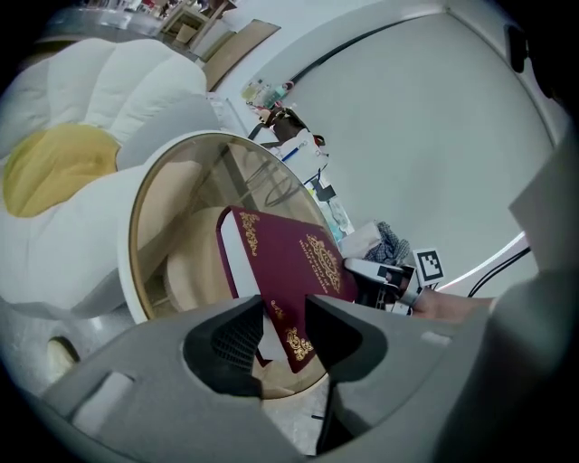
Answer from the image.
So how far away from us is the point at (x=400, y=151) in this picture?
Approximately 55.4 cm.
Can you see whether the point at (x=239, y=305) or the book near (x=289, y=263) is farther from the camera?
The book near (x=289, y=263) is further.
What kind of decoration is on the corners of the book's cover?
Ornate gold designs
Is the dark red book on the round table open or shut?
The book is shut.
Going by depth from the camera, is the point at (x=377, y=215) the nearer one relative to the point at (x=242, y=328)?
nope
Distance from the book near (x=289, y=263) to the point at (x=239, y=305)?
Looks like 7.3 cm.
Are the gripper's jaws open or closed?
The gripper is open.
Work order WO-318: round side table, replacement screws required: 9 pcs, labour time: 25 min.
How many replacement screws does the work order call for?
The work order calls for 9 pcs.
